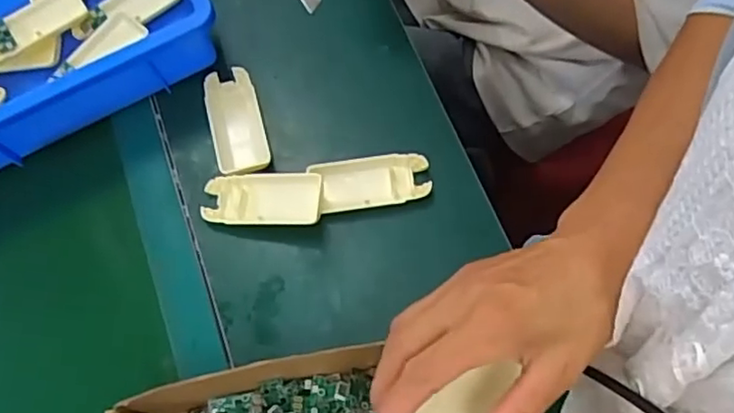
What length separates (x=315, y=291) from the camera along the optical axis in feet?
1.764

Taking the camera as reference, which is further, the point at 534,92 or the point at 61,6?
the point at 534,92

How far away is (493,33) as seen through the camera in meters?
0.748

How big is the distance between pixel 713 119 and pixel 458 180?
34.4cm

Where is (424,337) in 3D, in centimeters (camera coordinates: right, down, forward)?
(2.8, 6.3, 30.3)

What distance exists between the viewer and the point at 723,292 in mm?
204

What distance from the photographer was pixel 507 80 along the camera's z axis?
747 millimetres

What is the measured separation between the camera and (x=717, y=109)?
21.1 cm

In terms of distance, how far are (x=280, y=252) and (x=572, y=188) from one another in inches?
18.71

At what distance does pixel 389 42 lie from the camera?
2.073 feet

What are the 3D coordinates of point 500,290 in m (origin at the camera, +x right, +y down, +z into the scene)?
(0.061, 0.038, 0.287)

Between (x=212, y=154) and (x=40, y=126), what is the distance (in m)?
0.150

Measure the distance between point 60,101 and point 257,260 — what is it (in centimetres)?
21.7

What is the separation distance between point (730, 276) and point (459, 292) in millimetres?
129

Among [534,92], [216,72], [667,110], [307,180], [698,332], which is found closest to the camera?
[698,332]

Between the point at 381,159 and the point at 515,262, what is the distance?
274mm

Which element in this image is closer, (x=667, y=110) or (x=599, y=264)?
(x=599, y=264)

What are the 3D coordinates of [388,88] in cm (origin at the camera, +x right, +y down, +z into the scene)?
(2.1, -11.4, 61.2)

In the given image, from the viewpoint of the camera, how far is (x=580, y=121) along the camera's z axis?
2.460ft

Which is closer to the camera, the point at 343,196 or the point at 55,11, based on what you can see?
the point at 343,196

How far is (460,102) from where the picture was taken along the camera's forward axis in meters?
0.803

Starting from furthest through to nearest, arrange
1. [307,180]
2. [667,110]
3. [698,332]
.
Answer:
[307,180] > [667,110] > [698,332]

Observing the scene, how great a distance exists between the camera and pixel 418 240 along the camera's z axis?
55.0 centimetres
